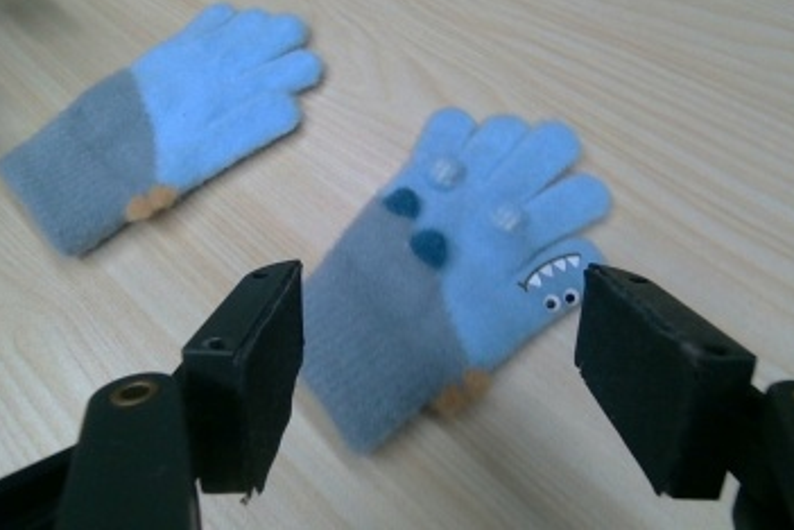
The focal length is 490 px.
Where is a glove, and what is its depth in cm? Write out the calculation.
Location: (188, 109)
Edges: (35, 216), (305, 30)
Span in the image = sqrt((305 - 35)^2 + (216 - 30)^2) = 328 px
Physical span ≈ 13.4 cm
Distance from the camera = focal length * physical span / span in the image = 490 * 13.4 / 328 = 20.0 cm
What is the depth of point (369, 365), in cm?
15.0
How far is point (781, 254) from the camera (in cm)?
17.0
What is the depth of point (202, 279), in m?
0.182
